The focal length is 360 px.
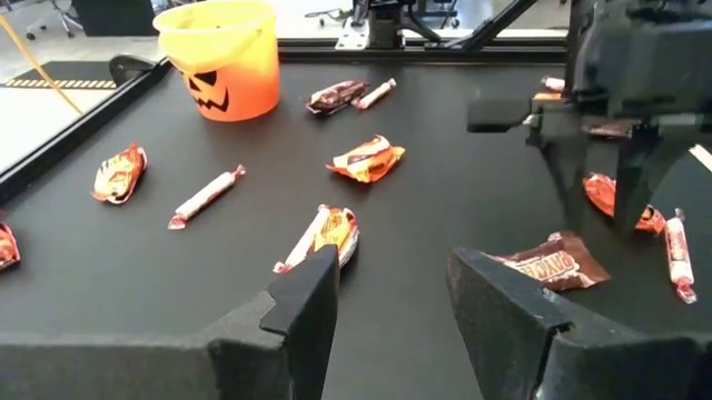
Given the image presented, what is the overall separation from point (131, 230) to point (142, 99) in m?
0.295

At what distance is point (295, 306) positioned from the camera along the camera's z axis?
68 millimetres

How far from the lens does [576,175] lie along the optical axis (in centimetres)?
24.3

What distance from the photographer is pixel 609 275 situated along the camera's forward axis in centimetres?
26.6

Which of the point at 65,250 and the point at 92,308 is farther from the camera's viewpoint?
the point at 65,250

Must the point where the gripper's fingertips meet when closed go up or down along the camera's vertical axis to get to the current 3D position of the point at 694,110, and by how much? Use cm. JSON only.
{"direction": "up", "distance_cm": 6.9}

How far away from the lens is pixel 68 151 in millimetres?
424

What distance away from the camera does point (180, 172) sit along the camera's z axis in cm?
38.6

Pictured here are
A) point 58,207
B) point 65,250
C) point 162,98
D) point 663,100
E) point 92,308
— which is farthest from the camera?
point 162,98

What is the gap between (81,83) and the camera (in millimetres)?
2775

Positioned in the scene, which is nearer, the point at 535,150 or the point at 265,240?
the point at 265,240

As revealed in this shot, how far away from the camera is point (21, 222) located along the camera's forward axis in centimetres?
33.6

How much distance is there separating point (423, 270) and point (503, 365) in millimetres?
207

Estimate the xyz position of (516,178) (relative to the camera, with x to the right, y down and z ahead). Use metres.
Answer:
(0.157, -0.025, 0.357)

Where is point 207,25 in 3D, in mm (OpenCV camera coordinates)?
(-206, -243, 487)

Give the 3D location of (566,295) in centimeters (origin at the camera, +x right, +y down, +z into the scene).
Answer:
(14.9, 6.6, 25.7)

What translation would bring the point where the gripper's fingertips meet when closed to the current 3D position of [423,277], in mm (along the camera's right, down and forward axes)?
(39, 37, 163)

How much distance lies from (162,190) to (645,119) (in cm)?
40.0

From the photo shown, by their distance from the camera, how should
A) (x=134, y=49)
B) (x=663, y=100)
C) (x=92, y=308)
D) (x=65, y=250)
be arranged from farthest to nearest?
(x=134, y=49) → (x=65, y=250) → (x=92, y=308) → (x=663, y=100)

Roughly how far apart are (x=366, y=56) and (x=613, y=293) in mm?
490

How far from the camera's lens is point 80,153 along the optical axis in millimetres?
422

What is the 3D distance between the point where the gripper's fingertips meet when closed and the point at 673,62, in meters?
0.181

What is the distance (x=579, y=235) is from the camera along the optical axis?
297 mm

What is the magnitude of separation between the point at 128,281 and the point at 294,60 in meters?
0.458

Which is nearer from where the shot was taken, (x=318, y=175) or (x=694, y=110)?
(x=694, y=110)

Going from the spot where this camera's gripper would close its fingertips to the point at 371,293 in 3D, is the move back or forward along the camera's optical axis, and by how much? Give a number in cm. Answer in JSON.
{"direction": "forward", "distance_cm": 15.4}

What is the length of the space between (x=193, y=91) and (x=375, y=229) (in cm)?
30.9
